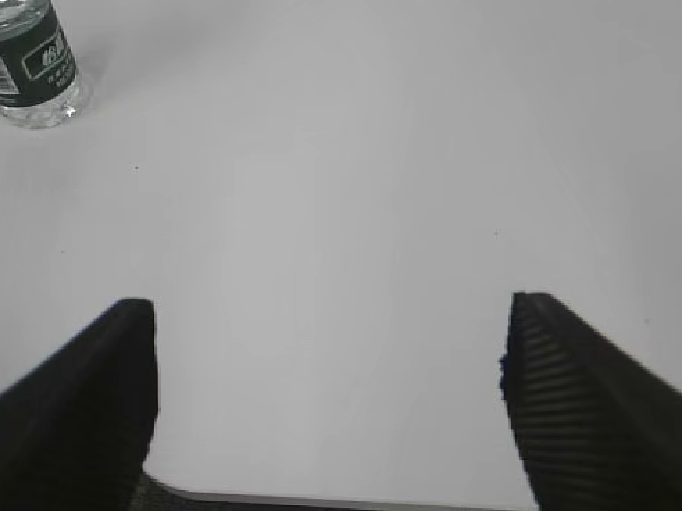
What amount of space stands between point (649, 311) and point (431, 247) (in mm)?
125

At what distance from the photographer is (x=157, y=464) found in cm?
33.8

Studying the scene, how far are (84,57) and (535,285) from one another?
1.141 feet

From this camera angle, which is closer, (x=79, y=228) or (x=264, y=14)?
(x=79, y=228)

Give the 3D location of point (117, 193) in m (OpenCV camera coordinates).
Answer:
(-0.138, -0.038, 0.421)

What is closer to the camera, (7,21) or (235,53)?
(7,21)

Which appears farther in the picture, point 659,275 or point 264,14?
point 264,14

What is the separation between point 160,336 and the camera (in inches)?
14.64

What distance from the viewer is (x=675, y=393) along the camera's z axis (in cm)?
8.8

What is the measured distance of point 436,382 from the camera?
1.184 feet

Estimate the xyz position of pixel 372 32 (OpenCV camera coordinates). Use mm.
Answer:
(24, -168, 504)

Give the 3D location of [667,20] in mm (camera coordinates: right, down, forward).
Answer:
(251, -181, 516)

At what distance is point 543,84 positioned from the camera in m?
0.477

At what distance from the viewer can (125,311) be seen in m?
0.110

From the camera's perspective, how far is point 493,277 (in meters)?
0.394

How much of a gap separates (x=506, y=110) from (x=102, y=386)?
413 millimetres

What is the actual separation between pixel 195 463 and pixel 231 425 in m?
0.024

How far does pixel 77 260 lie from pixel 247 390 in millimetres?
129

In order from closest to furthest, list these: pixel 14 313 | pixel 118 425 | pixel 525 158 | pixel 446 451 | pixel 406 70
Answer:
pixel 118 425 < pixel 446 451 < pixel 14 313 < pixel 525 158 < pixel 406 70

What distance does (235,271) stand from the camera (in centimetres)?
39.3

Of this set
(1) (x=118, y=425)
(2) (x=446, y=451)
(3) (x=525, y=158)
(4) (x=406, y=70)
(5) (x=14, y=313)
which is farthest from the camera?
(4) (x=406, y=70)

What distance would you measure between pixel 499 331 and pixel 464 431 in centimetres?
6.0

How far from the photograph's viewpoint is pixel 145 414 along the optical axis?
11.5cm
